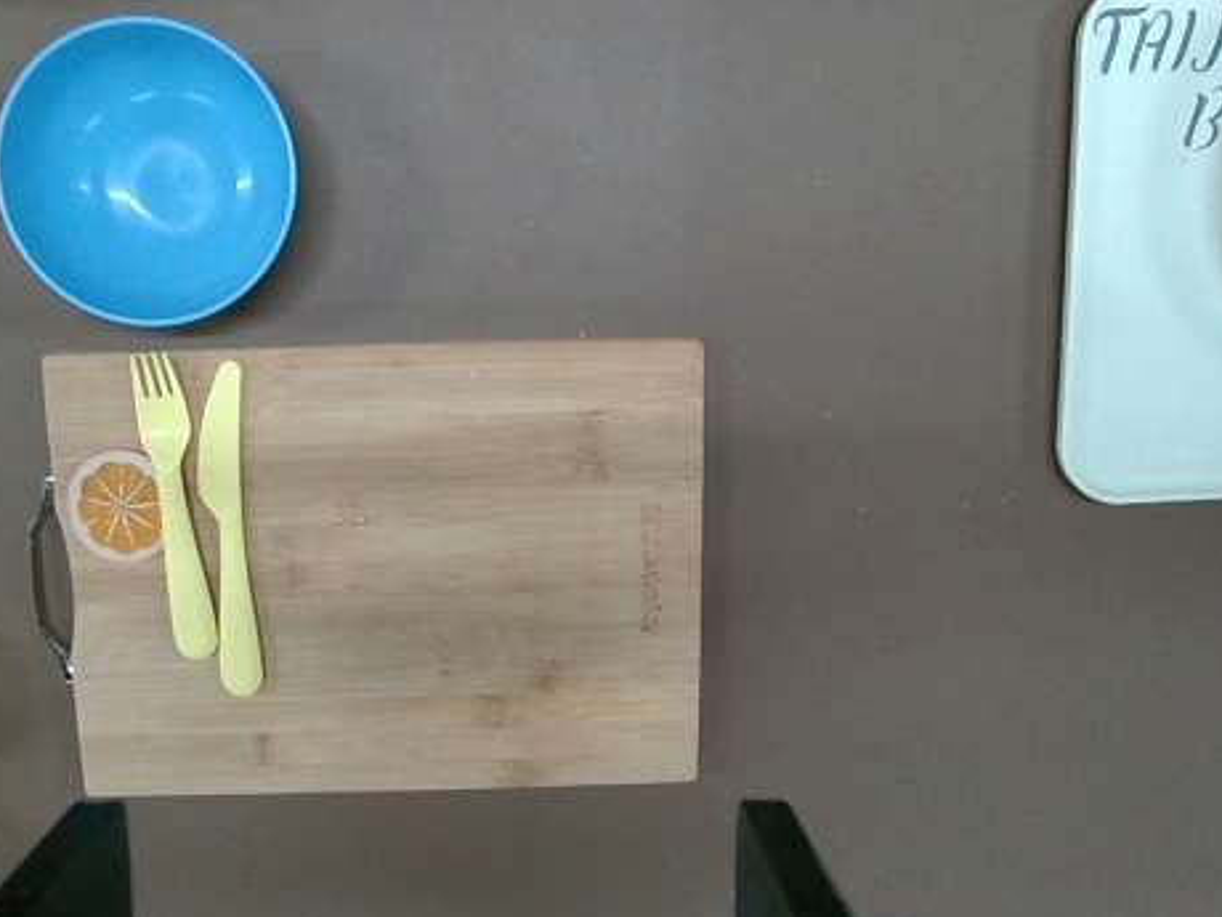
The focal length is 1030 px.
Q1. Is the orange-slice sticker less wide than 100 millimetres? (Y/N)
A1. Y

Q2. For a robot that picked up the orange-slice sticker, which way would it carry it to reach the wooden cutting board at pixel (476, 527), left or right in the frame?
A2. Right

